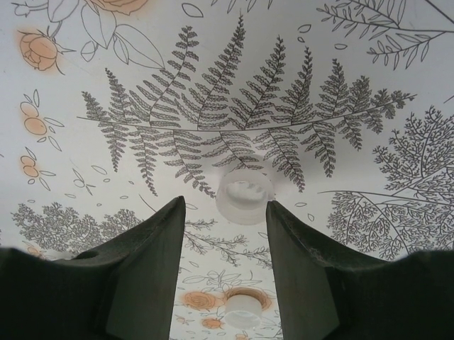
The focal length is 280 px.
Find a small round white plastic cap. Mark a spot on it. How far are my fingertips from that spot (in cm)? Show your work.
Where the fingertips would meet: pixel (225, 204), depth: about 14.9 cm
Small round white plastic cap: pixel (243, 308), depth: about 22.1 cm
Ahead = object depth - fingertip depth = 22.1 - 14.9 = 7.2 cm
Right of the fingertips: about 1.4 cm
Down from the fingertips: about 9.2 cm
Distance = sqrt(ahead^2 + right^2 + down^2) = sqrt(7.2^2 + 1.4^2 + 9.2^2) = 11.8 cm
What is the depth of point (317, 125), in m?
0.136
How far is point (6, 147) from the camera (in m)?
0.167
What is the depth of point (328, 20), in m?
0.110
